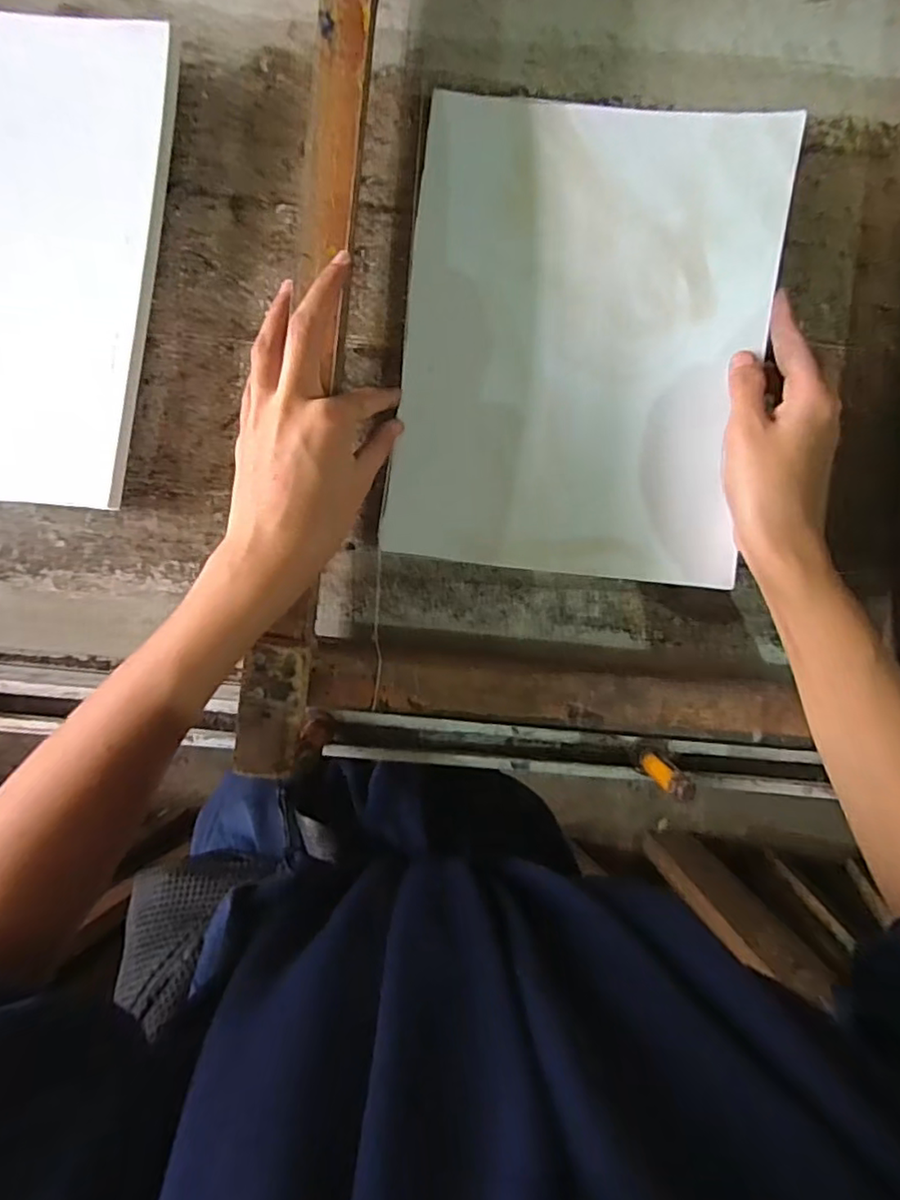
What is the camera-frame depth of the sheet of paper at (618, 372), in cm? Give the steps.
Edge pixels: (619, 105), (565, 576)
True size across the view: about 27.6 cm
Size in pixels = sqrt((619 - 565)^2 + (576 - 105)^2) = 474 px
Focal length: about 600 px
Distance from the camera = focal length * true size / size in pixels = 600 * 27.6 / 474 = 34.9 cm
